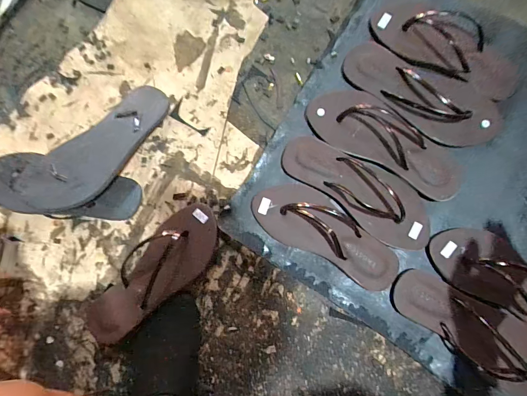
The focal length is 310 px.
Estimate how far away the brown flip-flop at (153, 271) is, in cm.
49.2
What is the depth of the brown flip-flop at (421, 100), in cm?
49.4
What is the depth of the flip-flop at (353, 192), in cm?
48.8
